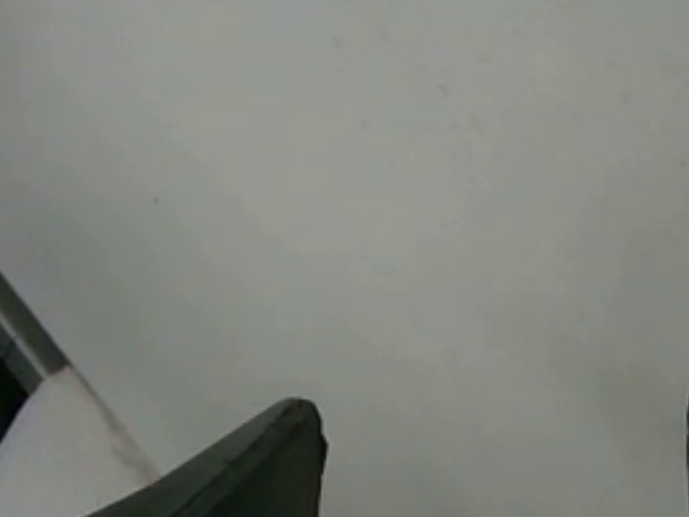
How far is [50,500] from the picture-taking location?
1.034 feet

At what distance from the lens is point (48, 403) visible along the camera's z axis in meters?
0.321

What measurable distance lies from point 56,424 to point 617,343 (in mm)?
176

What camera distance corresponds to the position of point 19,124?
34.8cm

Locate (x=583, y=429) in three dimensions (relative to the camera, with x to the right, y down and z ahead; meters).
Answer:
(0.051, 0.037, 0.218)

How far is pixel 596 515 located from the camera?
0.214m

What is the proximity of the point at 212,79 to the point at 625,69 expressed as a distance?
12.4cm

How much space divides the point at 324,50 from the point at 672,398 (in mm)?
130

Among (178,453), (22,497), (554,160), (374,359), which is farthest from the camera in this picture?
(22,497)

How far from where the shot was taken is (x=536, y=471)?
0.735 ft

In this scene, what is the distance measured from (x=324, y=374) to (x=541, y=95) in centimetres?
8.7

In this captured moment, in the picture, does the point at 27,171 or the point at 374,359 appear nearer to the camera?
the point at 374,359

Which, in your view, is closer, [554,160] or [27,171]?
[554,160]

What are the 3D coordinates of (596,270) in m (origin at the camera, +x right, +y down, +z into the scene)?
(0.055, 0.002, 0.222)

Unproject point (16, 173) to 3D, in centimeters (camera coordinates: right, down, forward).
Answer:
(-10.0, -2.6, 34.5)

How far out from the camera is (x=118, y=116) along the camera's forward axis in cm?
32.1

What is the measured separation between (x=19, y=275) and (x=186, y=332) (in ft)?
0.236

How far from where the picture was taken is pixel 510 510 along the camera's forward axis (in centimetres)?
22.6

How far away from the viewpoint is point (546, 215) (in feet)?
0.757

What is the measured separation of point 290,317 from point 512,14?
9.5cm

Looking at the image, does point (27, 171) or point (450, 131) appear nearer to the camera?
point (450, 131)

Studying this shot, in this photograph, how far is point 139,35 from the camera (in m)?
0.320

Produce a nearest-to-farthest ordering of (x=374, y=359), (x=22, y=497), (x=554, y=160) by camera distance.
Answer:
(x=554, y=160), (x=374, y=359), (x=22, y=497)
